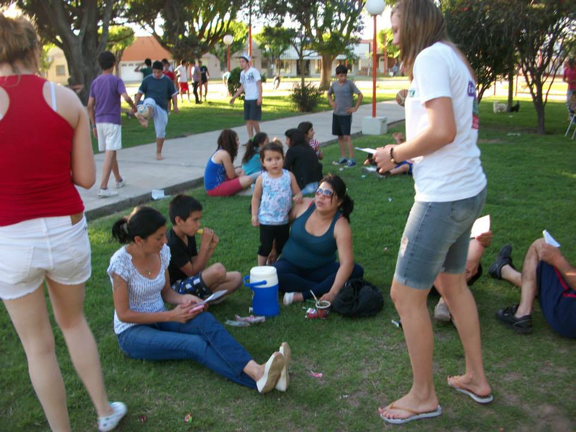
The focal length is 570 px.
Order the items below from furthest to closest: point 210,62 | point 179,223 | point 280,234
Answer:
point 210,62
point 280,234
point 179,223

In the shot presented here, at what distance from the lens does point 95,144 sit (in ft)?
42.2

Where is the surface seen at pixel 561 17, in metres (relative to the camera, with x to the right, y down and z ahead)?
(6.09, -4.44, 12.63)

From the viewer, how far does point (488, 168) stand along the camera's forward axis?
9.08m

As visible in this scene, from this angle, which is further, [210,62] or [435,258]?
[210,62]

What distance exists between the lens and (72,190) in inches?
95.1

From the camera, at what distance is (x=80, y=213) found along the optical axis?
8.00ft

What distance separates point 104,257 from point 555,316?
380 cm

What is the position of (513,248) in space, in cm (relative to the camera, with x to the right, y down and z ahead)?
(214, 30, 536)

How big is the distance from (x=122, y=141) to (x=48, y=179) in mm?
10843

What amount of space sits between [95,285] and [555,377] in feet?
11.2

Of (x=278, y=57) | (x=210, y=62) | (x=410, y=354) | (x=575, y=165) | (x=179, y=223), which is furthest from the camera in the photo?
(x=210, y=62)

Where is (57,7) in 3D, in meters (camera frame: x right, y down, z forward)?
(-6.55, -5.92, 16.08)

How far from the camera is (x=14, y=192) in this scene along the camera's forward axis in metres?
2.25

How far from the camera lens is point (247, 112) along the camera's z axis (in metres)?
11.8

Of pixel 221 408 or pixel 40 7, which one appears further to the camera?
pixel 40 7

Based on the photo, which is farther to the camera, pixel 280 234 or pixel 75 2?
pixel 75 2

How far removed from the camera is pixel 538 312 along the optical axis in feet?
13.4

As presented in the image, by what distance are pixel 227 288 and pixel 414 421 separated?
71.6 inches

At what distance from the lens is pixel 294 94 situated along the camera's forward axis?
19453 millimetres

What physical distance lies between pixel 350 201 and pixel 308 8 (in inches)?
975

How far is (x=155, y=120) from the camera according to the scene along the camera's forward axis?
9.95 m

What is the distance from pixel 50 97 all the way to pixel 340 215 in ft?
8.26
